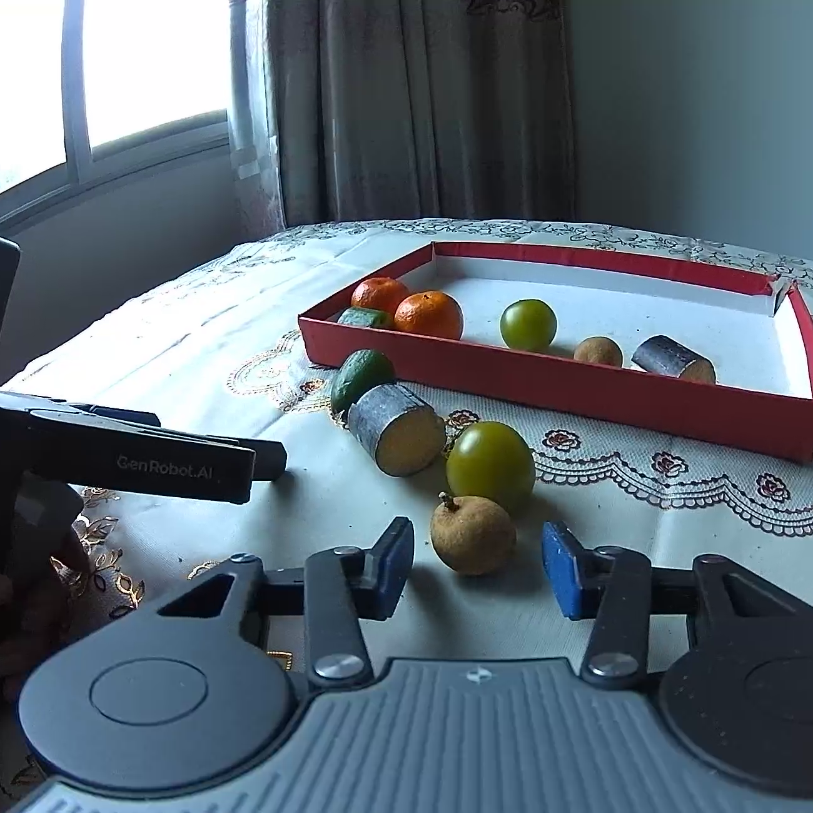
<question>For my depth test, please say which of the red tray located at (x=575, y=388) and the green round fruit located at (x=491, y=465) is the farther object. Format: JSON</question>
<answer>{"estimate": "red tray"}</answer>
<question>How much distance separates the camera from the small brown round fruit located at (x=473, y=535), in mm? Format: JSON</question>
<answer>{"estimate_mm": 150}</answer>
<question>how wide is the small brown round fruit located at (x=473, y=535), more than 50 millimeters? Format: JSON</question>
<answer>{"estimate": false}</answer>
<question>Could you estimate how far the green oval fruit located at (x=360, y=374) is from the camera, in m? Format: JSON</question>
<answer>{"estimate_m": 0.237}</answer>
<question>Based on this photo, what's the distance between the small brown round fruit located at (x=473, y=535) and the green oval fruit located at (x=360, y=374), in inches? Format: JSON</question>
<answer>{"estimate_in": 4.8}</answer>
